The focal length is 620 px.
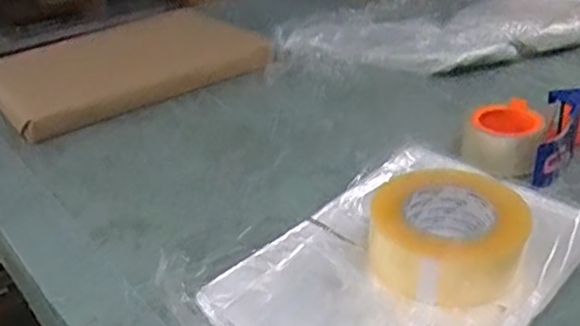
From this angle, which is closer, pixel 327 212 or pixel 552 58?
pixel 327 212

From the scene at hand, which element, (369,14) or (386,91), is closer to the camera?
(386,91)

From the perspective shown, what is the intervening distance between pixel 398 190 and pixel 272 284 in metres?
0.138

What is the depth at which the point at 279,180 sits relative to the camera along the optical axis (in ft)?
2.374

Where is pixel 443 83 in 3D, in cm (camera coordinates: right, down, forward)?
(23.1, -12.0, 93.4)

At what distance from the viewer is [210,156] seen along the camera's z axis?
31.69 inches

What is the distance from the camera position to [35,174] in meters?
0.798

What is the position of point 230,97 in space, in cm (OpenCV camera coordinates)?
(-9.3, -10.2, 95.5)

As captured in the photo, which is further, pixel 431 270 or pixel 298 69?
pixel 298 69

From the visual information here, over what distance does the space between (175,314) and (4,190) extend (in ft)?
1.266

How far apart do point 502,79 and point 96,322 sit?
0.688 m

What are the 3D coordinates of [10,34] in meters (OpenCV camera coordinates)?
(-0.861, -0.396, 1.883)

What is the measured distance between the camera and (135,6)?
6.998 ft

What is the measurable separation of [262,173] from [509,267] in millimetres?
321

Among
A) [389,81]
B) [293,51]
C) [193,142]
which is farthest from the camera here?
[293,51]

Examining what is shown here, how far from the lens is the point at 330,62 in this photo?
91.2 centimetres

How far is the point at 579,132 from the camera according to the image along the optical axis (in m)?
0.747

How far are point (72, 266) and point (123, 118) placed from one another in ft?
1.102

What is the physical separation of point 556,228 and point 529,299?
96mm

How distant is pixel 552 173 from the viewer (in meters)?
0.671

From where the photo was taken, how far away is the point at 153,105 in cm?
93.3

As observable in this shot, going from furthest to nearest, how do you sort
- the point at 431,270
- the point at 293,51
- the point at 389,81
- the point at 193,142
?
the point at 293,51, the point at 389,81, the point at 193,142, the point at 431,270

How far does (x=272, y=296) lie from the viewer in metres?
0.521
